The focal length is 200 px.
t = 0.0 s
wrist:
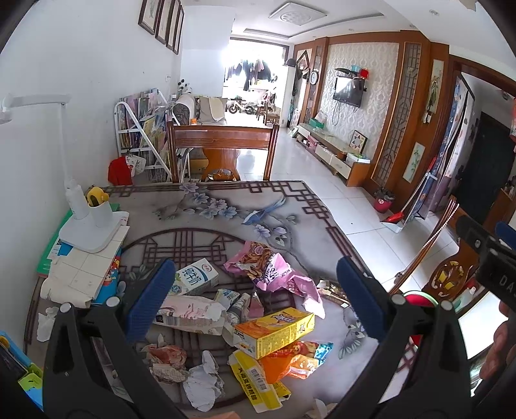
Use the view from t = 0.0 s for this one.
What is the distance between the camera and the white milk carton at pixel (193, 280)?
It's 33.9 centimetres away.
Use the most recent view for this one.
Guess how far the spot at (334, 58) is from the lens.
It's 286.4 centimetres away.
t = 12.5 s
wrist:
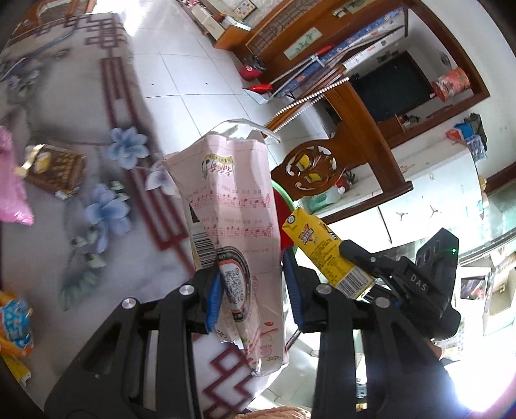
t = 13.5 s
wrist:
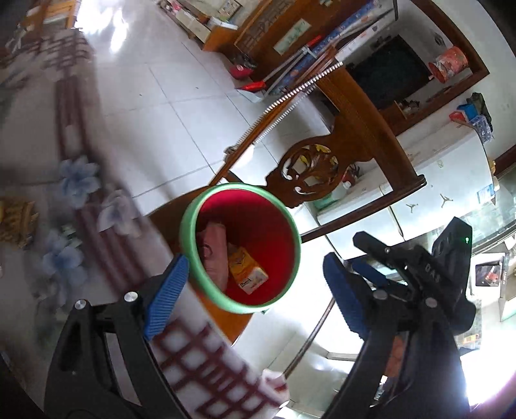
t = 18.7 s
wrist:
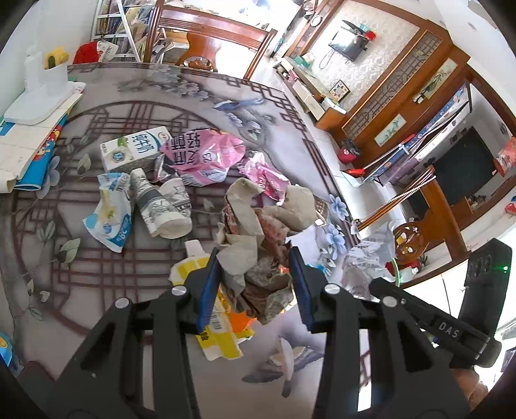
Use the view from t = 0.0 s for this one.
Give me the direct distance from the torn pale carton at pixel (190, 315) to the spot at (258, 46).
~575.3 centimetres
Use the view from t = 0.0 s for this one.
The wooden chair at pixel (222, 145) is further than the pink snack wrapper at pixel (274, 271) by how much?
35.6 centimetres farther.
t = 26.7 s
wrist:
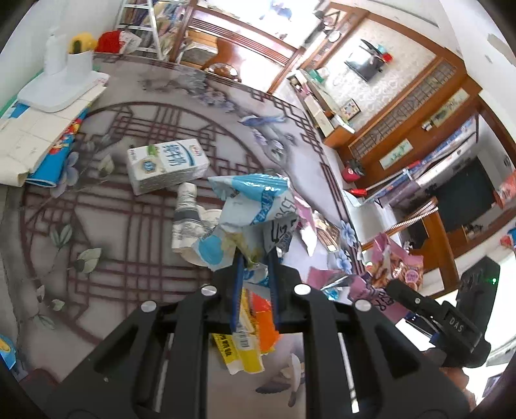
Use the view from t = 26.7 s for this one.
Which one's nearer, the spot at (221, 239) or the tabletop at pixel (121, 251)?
The spot at (221, 239) is closer.
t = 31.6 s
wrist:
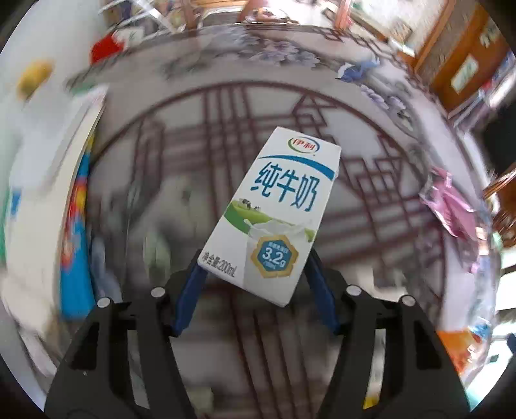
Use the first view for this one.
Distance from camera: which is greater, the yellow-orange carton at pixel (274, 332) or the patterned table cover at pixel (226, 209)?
Looks like the patterned table cover.
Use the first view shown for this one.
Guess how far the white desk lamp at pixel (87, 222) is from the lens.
Roughly 38.7 centimetres.
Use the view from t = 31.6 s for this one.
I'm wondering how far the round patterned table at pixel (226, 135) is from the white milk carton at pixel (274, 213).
Approximately 10.7 centimetres.
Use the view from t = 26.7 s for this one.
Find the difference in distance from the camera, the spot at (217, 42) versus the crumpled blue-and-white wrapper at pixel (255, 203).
by 36.7 centimetres
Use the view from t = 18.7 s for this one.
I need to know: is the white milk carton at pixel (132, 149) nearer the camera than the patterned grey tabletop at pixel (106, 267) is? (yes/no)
No
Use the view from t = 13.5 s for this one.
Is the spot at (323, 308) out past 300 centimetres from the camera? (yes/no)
No
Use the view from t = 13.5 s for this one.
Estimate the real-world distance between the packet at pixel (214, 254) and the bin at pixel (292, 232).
Best guess: 18.3 centimetres.
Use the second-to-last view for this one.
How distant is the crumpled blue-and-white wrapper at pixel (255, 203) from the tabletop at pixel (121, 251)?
It comes to 19.2 centimetres.
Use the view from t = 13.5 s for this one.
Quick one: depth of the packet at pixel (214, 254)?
About 44.0 centimetres.
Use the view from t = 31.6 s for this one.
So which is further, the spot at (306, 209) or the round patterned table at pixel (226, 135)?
The round patterned table at pixel (226, 135) is further away.
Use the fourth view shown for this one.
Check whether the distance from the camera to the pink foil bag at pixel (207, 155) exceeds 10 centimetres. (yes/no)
Yes
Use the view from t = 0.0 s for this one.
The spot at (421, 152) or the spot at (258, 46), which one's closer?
It's the spot at (421, 152).
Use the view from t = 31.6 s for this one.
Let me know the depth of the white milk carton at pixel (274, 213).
Maybe 10.6 centimetres.
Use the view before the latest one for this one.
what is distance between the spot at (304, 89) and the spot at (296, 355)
It comes to 362.0 centimetres.
